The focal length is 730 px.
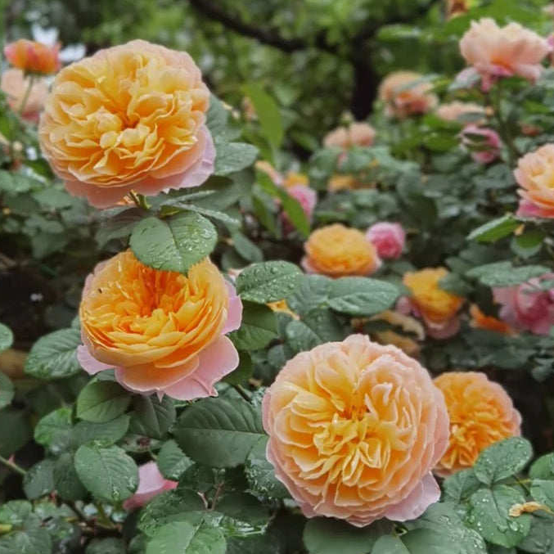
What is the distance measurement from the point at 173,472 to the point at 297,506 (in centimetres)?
13

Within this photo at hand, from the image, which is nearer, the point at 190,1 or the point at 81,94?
the point at 81,94

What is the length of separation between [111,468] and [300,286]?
0.84ft

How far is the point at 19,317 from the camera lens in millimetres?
1062

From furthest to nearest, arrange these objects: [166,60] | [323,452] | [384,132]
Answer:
[384,132], [166,60], [323,452]

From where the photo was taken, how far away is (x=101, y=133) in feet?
1.69

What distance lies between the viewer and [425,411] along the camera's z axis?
0.47 m

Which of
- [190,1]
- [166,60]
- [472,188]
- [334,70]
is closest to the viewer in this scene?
[166,60]

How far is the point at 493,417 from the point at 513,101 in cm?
49

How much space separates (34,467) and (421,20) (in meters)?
2.04

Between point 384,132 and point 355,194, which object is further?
point 384,132

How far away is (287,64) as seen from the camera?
2.91 m

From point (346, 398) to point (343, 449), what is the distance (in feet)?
0.11

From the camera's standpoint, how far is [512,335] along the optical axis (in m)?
0.97

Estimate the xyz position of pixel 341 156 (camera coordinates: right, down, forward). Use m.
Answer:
(0.12, -0.23, 1.40)

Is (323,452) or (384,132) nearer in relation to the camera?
(323,452)

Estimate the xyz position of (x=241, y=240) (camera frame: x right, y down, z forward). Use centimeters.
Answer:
(-4, -5, 92)

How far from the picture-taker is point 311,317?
69 centimetres

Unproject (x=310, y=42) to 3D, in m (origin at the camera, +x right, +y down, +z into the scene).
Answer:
(0.12, -0.83, 2.58)

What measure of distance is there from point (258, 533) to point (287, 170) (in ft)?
4.04

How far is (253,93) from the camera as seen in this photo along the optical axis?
3.30 feet

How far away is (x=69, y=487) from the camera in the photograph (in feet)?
1.85

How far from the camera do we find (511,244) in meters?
0.84
